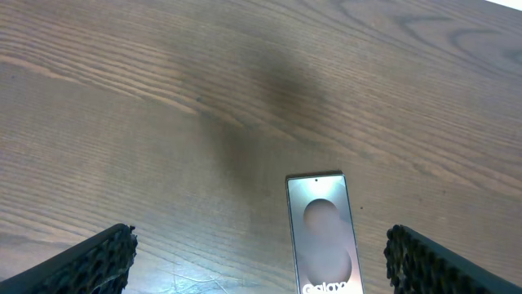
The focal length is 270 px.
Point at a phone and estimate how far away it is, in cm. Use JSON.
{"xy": [321, 224], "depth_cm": 32.1}
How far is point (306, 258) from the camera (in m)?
0.310
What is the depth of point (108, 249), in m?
0.082
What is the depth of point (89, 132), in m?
0.329
